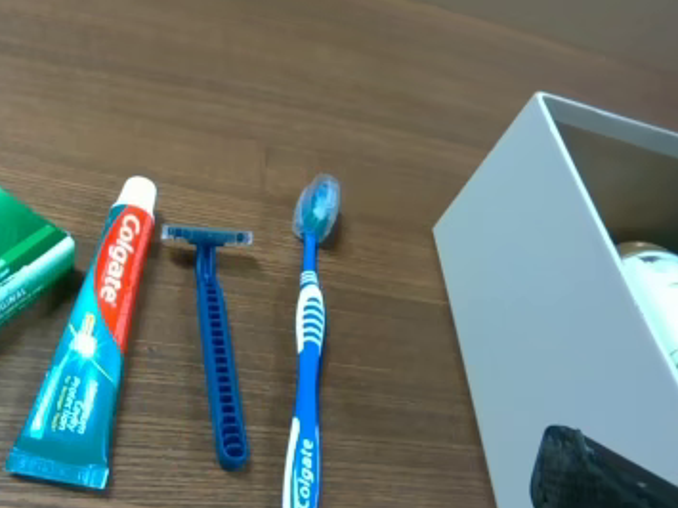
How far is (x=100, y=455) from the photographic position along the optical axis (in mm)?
210

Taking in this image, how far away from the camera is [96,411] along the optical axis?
0.706 feet

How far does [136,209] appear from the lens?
273mm

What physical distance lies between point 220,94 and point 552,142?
0.688 feet

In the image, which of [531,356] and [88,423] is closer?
[88,423]

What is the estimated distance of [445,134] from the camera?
1.534 feet

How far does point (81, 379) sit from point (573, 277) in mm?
193

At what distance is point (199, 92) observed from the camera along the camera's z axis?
0.387 meters

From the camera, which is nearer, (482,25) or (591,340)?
(591,340)

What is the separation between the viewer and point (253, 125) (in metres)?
0.387

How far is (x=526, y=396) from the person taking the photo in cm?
27.5

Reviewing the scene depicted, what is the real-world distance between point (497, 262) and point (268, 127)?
16.7cm

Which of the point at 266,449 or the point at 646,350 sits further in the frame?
the point at 266,449

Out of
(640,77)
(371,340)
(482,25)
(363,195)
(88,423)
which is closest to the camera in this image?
(88,423)

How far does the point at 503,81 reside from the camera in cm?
56.6

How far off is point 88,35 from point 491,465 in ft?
1.129

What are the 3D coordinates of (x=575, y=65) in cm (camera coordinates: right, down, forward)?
(23.1, -18.7, 65.0)

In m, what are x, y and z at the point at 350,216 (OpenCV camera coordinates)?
(0.005, -0.022, 0.363)

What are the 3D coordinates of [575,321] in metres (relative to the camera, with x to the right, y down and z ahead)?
(0.089, 0.026, 0.255)

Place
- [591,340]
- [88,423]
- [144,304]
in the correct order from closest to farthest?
[88,423] < [591,340] < [144,304]

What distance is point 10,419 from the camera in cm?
21.2

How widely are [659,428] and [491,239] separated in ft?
0.404

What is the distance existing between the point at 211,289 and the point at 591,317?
0.153 m
